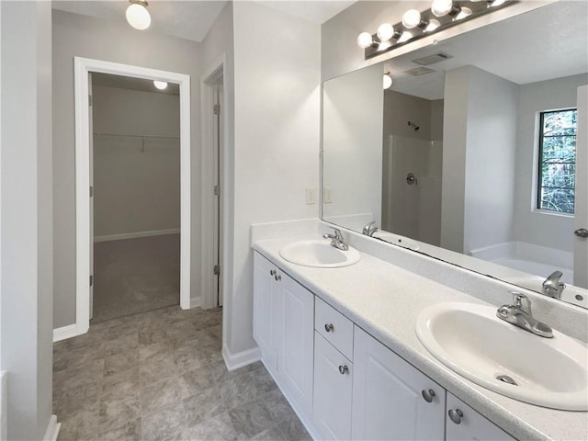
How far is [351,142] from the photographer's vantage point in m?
2.04

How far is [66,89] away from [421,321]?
279 centimetres

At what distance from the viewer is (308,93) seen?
7.07 ft

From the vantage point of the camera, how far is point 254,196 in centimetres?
201

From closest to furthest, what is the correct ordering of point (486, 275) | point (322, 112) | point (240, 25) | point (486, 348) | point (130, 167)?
point (486, 348) → point (486, 275) → point (240, 25) → point (322, 112) → point (130, 167)

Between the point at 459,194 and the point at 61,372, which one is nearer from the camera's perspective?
the point at 459,194

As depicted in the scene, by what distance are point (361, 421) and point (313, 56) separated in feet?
7.16

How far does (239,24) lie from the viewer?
1.86m

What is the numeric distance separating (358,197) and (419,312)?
3.38ft

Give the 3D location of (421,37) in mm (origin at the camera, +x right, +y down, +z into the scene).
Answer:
(641, -924, 1520)

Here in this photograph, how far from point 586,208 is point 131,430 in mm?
2209

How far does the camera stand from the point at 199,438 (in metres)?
1.52

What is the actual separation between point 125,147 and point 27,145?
15.2ft

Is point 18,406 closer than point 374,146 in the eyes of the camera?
Yes

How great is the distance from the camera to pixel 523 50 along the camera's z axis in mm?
1161

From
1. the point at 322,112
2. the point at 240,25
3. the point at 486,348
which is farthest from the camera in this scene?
the point at 322,112

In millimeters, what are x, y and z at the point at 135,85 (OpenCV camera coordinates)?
(-2572, -2185, 4895)

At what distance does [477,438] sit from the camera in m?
0.73

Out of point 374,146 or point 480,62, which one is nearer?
point 480,62

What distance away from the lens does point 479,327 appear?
1.07 meters

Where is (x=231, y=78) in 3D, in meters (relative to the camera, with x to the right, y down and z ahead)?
(-0.39, -0.90, 1.91)

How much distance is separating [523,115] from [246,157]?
143 centimetres

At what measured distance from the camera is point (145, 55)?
8.18 ft
